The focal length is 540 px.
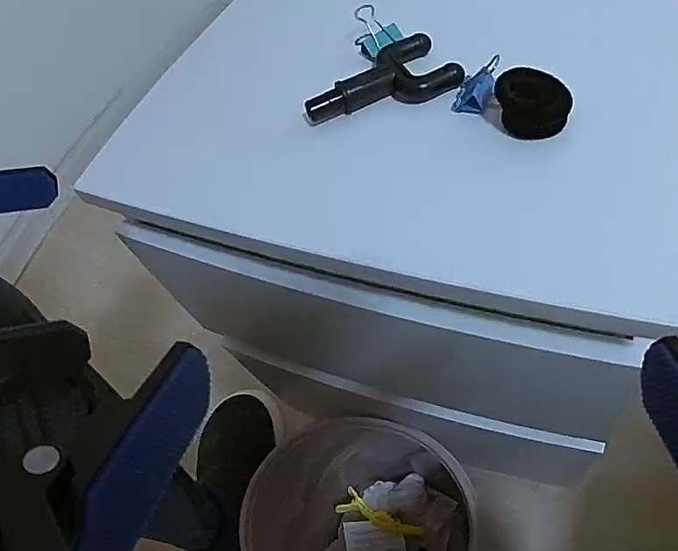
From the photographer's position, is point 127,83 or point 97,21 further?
point 127,83

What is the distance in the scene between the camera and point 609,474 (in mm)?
554

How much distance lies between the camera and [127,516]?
0.262 ft

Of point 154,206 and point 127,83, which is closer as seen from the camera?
point 154,206

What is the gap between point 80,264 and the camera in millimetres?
1037

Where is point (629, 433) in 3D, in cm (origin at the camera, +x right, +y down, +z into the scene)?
(34.1, 20.4, 57.0)

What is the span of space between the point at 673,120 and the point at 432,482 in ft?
1.521

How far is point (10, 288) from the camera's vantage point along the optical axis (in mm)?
340

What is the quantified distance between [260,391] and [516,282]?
1.954 feet

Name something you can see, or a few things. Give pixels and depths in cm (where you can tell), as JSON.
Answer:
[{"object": "white nightstand", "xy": [465, 235], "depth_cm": 22.1}, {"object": "teal binder clip", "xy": [378, 33], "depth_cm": 29.9}, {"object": "black pipe fitting", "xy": [378, 86], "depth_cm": 27.2}, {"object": "blue binder clip", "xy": [476, 90], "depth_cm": 25.1}, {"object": "pink trash bin", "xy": [281, 486], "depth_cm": 50.4}, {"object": "black ring", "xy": [536, 101]}]

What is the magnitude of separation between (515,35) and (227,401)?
0.612 metres

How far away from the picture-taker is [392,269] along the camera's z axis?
0.731 feet

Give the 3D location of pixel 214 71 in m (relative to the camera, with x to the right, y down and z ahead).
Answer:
(-0.089, -0.136, 0.346)

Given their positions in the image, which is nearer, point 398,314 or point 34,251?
point 398,314

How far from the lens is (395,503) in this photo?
56.9 cm

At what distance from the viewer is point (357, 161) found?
10.29 inches

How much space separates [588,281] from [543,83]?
0.103 metres

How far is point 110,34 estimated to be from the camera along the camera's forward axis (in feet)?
3.685
